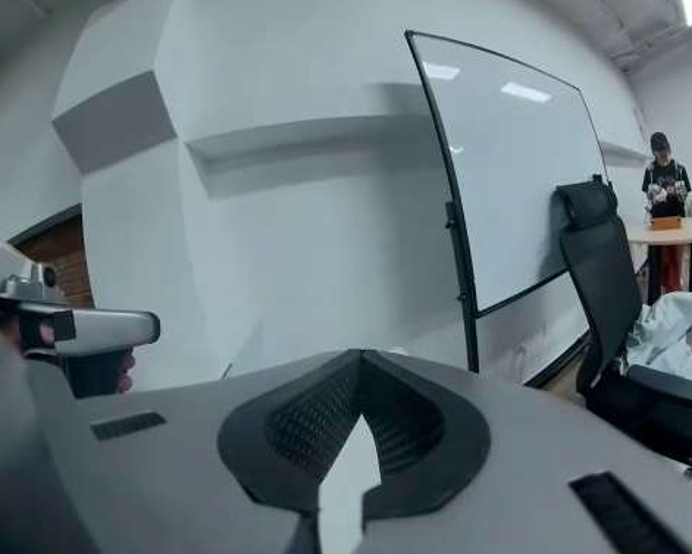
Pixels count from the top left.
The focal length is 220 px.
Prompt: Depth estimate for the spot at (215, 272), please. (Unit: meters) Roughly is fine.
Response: Roughly 0.68 m.

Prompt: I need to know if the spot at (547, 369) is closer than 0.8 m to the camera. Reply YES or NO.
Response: NO

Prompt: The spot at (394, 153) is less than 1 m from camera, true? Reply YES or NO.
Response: YES

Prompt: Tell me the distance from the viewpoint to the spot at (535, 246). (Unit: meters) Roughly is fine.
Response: Estimated at 0.57 m.

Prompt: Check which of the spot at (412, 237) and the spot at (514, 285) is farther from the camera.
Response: The spot at (412, 237), I'd say.

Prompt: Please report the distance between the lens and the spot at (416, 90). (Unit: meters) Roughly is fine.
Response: Roughly 0.59 m.

